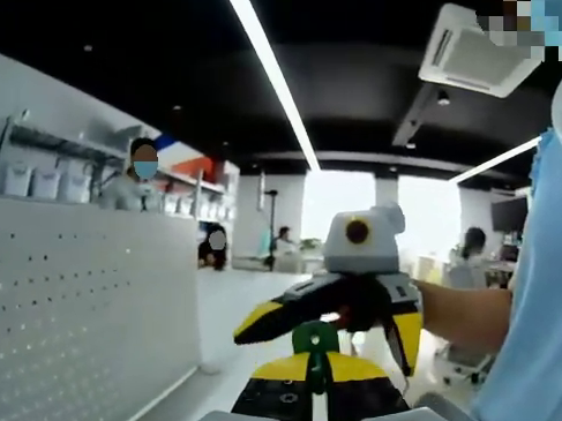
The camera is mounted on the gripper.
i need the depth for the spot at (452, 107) 2.58 m or so.
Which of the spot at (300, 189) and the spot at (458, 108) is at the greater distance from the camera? The spot at (300, 189), it's more distant.
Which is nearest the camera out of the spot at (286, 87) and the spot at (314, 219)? The spot at (286, 87), by the look of it.
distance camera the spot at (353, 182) Estimated at 5.45 m.
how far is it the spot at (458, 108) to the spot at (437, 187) About 2.71 m.
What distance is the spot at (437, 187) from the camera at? It's about 4.83 m away.
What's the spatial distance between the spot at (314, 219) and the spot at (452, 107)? 3.70 m or so.
